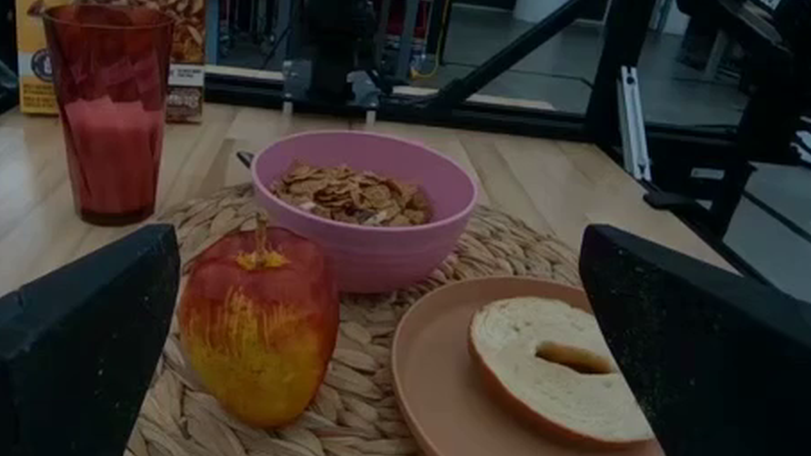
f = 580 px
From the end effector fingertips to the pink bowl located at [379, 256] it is 22.6cm.
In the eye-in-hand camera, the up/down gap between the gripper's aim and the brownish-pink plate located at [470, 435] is 17.4cm down.
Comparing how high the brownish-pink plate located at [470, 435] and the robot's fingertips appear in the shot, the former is lower.
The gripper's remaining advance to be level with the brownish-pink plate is 12.4cm.
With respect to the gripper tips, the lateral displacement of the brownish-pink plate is 5.4cm right.
